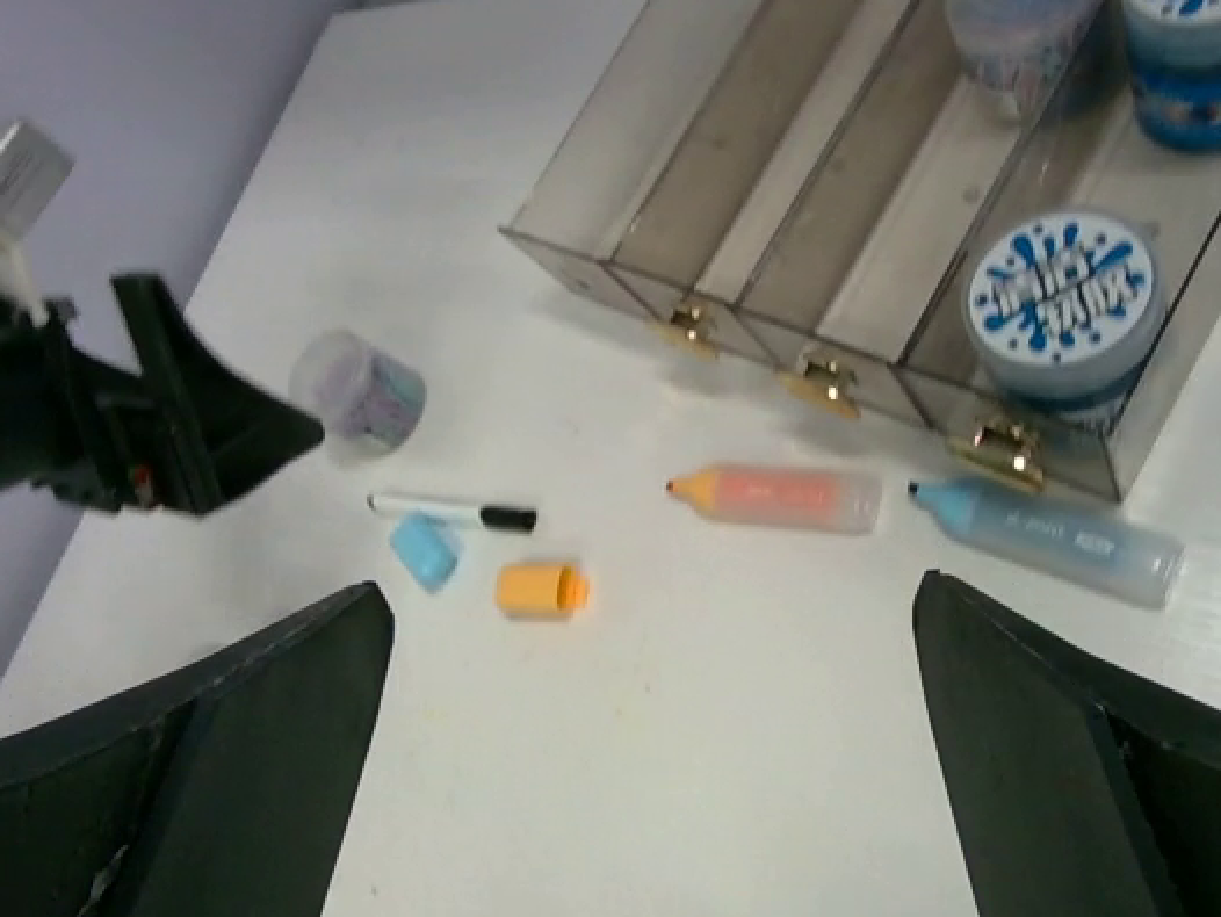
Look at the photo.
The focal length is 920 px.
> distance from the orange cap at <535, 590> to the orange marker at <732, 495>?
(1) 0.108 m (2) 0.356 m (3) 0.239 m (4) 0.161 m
1
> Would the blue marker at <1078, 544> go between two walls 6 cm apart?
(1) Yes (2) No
1
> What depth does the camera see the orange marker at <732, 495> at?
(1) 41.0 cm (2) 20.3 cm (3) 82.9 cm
1
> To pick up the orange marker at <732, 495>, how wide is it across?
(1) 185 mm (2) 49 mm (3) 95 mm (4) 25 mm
4
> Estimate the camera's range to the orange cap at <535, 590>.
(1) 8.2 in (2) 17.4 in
2
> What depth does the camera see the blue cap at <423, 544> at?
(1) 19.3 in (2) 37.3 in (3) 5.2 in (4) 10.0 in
1
